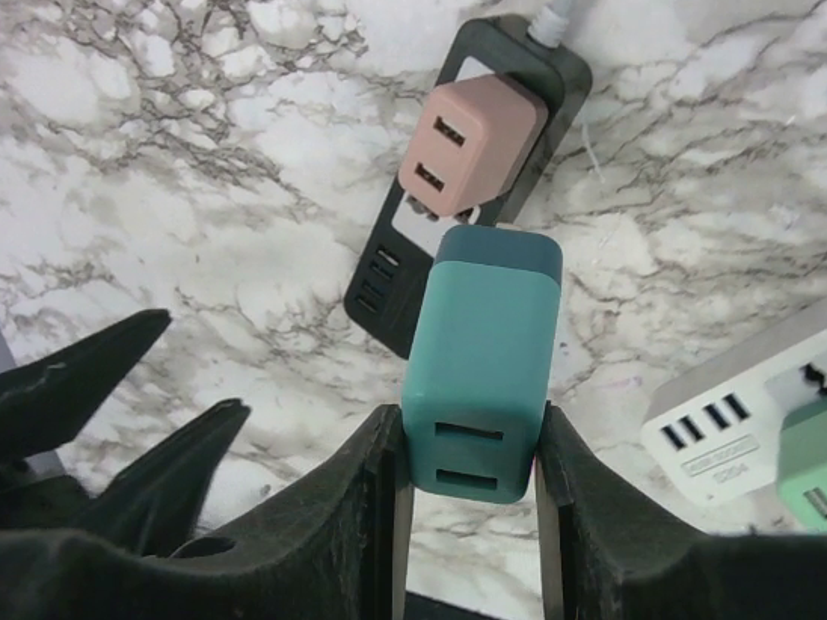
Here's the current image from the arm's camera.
Q1. Please work out how wide the teal plug @ (473, 402) is.
A1. 1.0in, roughly.

Q2. Along the viewing direction, how far away is the black power strip?
A2. Looks like 9.3in.

Q3. what is distance of the teal plug @ (473, 402) to the camera
A3. Roughly 4.5in.

Q4. How long does the teal plug @ (473, 402) measure from end to end?
A4. It's about 2.1in long.

